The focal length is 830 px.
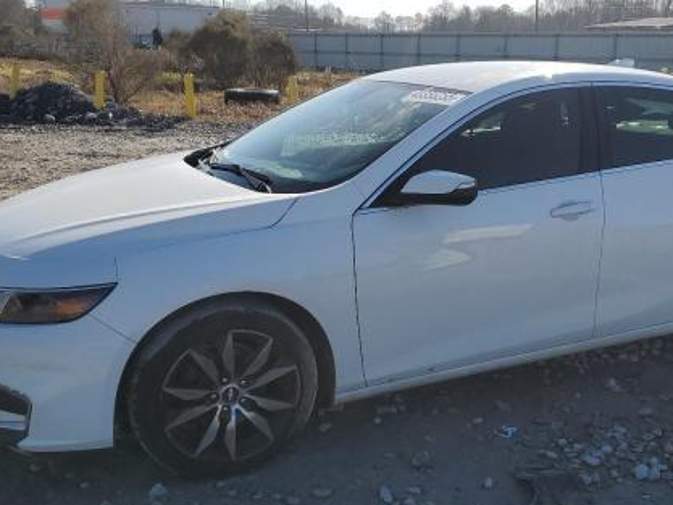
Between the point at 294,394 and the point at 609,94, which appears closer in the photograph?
the point at 294,394

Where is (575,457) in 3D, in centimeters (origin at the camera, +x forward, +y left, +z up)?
(366, -108, -93)

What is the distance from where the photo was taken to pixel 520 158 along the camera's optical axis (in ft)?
12.9

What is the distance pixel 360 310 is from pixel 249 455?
769mm

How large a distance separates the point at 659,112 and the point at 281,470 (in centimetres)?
268

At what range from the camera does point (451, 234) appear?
363 centimetres

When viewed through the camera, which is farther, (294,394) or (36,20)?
(36,20)

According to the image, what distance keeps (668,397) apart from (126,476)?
8.95ft

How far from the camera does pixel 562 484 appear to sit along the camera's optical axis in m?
3.41

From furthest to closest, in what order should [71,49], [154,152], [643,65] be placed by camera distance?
[643,65]
[71,49]
[154,152]

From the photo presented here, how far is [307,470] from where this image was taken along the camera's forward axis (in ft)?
11.7

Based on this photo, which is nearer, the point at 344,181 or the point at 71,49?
the point at 344,181

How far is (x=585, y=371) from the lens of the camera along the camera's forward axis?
450 centimetres

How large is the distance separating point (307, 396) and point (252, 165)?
122 centimetres

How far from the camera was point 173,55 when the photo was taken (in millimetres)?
31980

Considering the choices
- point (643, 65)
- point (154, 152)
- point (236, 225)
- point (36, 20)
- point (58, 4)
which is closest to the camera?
point (236, 225)

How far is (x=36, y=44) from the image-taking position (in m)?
48.5

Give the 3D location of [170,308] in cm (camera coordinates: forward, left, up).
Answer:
(321, 63, -22)

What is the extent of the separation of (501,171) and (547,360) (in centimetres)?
133

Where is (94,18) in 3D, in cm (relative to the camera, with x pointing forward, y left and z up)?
(2352, 655, 635)

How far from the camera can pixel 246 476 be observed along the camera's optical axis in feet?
11.5

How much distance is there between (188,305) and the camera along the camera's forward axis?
326 centimetres

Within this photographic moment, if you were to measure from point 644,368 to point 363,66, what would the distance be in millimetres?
48077
